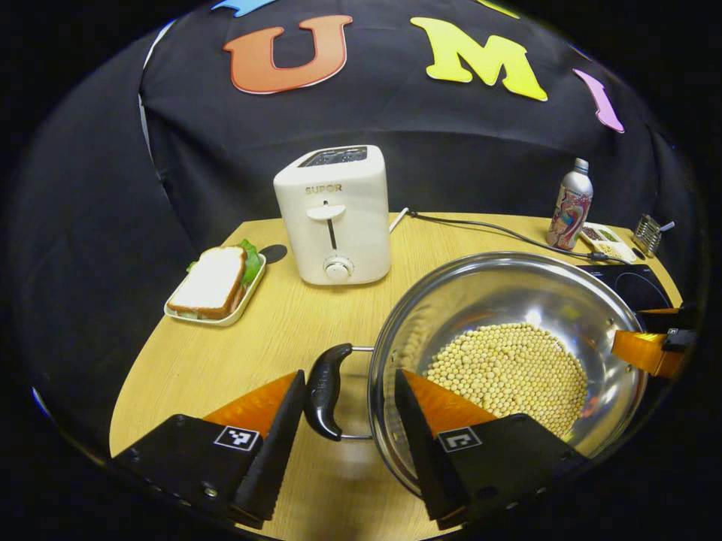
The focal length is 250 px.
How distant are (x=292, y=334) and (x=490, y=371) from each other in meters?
0.200

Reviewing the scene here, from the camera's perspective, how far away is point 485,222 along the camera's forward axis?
400mm

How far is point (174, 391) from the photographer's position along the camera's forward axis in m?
0.170

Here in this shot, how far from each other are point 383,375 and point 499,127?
1.953ft

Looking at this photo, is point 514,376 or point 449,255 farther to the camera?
point 449,255

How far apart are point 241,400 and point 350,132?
519 millimetres

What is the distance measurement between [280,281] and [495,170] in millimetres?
531

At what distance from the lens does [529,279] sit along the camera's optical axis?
0.661 ft

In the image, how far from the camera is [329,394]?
12.0 centimetres

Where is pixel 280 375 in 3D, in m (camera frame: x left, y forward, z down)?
(0.075, 0.198, 0.112)

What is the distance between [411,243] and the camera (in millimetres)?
358

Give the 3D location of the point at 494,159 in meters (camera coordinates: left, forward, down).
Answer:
(-0.308, 0.439, -0.293)

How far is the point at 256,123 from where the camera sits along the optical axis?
15.41 inches

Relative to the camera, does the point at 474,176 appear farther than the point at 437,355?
Yes

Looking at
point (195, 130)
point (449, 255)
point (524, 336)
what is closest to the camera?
point (524, 336)

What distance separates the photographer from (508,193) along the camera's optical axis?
0.490 meters

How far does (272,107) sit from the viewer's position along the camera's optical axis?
0.372 m

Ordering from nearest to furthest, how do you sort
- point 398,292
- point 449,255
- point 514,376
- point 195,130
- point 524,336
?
point 514,376 < point 524,336 < point 398,292 < point 449,255 < point 195,130

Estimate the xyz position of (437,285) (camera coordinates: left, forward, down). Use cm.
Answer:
(-6.3, 19.0, 1.4)

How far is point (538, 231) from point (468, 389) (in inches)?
15.17

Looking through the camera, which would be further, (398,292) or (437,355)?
(398,292)

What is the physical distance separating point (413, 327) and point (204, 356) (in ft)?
0.746

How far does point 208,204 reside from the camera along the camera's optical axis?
0.502m
